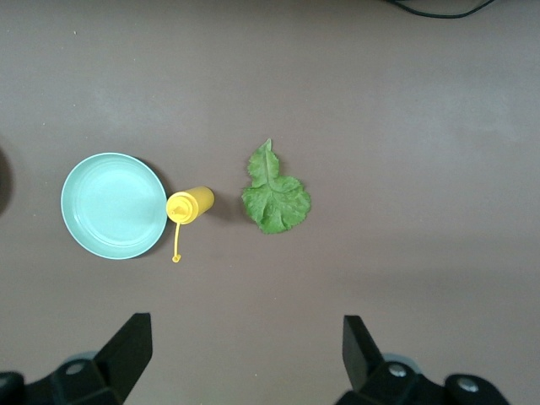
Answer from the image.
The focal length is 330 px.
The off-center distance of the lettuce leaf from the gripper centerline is 0.023 meters right.
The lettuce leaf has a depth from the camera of 0.600 meters.
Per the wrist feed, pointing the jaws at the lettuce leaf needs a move up.
